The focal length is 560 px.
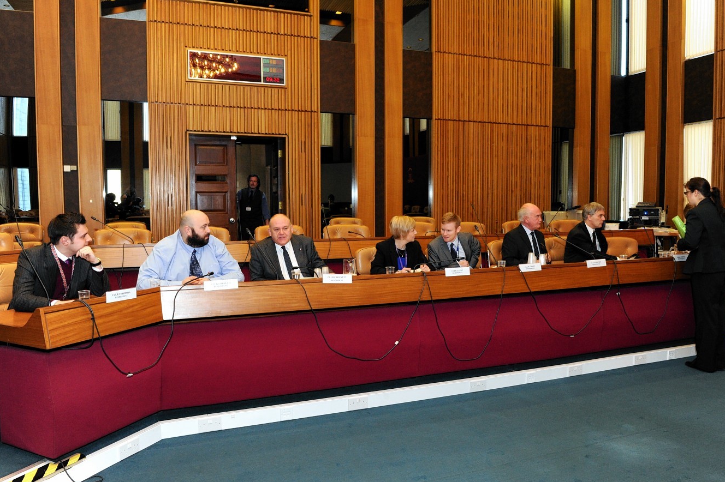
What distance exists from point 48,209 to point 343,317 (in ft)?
18.9

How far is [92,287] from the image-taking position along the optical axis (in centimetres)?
356

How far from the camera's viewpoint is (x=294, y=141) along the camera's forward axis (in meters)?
8.51

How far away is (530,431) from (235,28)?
7095mm

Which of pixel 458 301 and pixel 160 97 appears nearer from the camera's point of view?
pixel 458 301

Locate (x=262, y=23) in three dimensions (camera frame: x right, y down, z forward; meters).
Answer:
(-1.47, -3.21, 8.29)

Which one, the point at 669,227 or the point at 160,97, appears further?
the point at 669,227

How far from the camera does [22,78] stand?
7.40 meters

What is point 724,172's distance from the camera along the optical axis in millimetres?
8606

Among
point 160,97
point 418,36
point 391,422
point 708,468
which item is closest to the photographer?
point 708,468

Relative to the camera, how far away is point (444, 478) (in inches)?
101

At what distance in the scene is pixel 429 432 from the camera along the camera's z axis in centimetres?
309

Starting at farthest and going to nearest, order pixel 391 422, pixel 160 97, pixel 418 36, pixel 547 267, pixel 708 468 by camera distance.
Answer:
pixel 418 36
pixel 160 97
pixel 547 267
pixel 391 422
pixel 708 468

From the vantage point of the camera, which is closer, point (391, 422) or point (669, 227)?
point (391, 422)

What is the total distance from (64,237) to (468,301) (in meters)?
2.55

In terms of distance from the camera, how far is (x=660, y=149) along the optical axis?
10220mm

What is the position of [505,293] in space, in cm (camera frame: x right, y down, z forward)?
(99, 36, 389)

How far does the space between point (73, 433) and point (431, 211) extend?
283 inches

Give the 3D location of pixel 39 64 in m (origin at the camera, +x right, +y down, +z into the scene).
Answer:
(-4.20, -2.30, 7.40)

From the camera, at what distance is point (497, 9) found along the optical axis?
31.5ft

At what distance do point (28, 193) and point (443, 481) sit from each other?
7680 millimetres

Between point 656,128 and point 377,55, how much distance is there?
5401 mm

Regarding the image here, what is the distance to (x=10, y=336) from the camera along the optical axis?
8.79 feet
